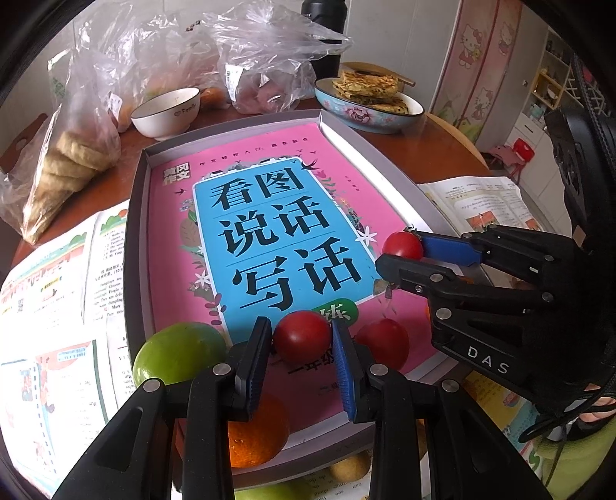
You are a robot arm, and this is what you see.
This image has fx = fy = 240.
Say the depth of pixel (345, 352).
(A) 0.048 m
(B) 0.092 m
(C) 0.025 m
(B) 0.092 m
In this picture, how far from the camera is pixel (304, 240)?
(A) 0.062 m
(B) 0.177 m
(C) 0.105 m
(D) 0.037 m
(B) 0.177 m
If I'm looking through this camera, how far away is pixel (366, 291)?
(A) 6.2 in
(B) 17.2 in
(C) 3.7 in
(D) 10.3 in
(A) 6.2 in
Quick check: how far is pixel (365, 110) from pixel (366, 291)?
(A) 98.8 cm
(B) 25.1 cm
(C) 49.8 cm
(B) 25.1 cm
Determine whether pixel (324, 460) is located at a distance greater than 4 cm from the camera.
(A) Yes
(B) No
(A) Yes
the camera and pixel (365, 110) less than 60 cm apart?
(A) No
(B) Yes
(B) Yes
